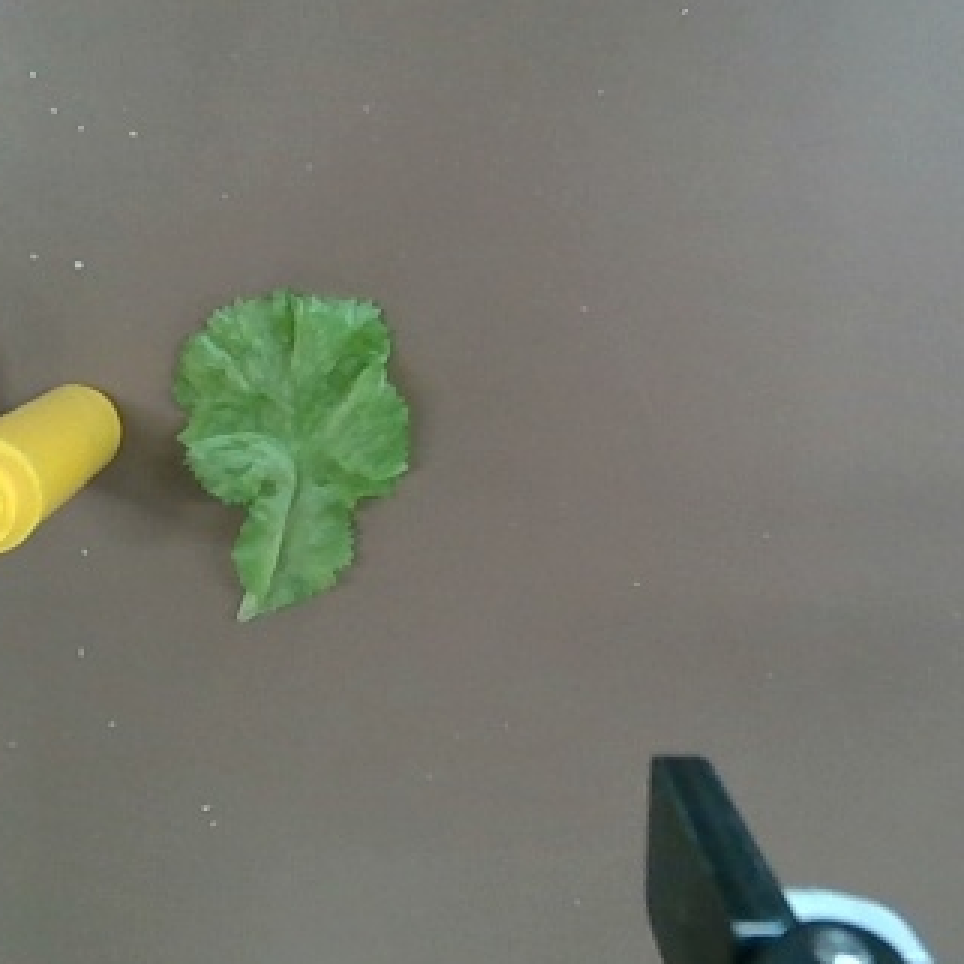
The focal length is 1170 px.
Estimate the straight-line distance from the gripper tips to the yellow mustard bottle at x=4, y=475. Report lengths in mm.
320 millimeters
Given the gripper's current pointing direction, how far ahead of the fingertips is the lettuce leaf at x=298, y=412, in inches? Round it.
16 inches
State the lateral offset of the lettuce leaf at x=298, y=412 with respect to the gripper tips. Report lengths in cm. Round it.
Left: 3 centimeters
